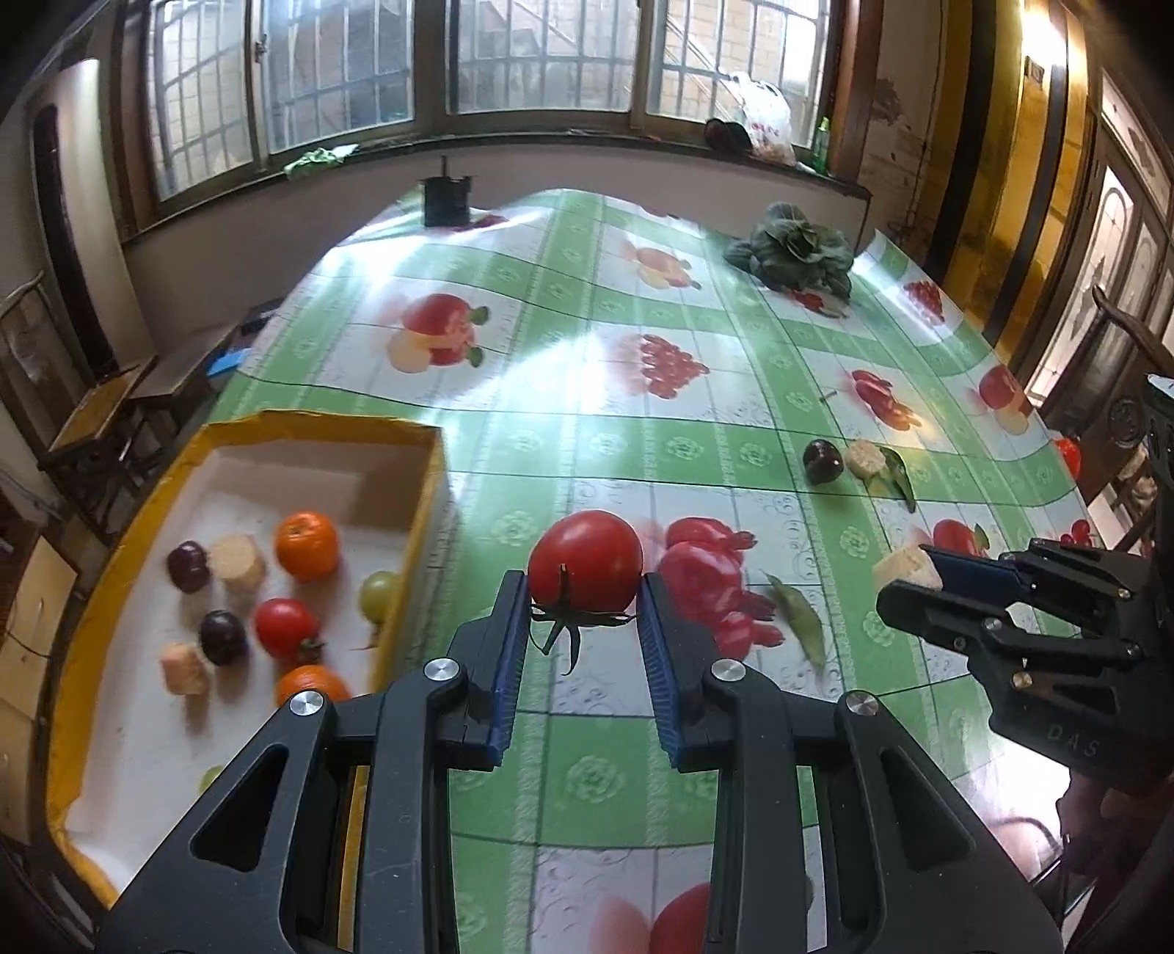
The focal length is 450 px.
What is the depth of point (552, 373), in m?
0.338
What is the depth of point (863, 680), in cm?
18.0
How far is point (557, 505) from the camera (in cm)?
25.1
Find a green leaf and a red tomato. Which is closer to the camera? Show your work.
Green leaf: pixel (797, 610), depth: about 20.9 cm
Red tomato: pixel (601, 555), depth: about 11.2 cm
Compare the depths: 11.2 < 20.9
Closer to the camera: red tomato
